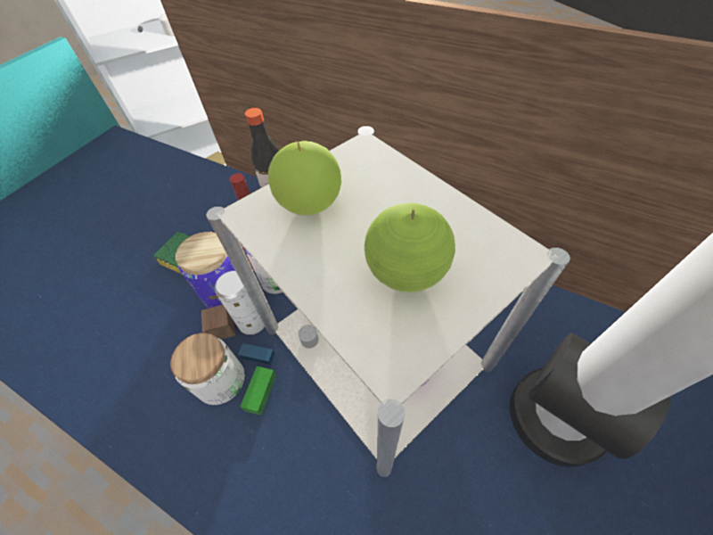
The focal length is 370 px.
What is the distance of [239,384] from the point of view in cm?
60.5

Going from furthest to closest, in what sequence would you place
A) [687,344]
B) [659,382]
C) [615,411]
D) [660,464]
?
[660,464]
[615,411]
[659,382]
[687,344]

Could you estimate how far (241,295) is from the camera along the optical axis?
57.7 centimetres

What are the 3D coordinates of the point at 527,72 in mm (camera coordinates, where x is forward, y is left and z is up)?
(768, -355, 405)

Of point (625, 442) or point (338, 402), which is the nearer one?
point (625, 442)

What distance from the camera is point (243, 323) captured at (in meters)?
0.636

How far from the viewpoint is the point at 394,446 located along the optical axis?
14.11 inches

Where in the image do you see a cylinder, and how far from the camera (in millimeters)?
(240, 185), 805 millimeters

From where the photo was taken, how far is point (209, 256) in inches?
23.72

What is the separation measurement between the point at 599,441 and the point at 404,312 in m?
0.311

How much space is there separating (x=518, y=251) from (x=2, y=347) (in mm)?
892

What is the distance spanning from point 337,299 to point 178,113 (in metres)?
1.565

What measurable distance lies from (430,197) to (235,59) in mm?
995

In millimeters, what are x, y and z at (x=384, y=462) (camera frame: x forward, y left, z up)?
(429, -33, -226)

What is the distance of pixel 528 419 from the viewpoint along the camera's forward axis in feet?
1.770

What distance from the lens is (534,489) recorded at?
1.701ft

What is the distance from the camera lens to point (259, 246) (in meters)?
0.404

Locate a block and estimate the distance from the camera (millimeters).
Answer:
(217, 322), 646 millimeters

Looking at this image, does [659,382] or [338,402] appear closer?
[659,382]
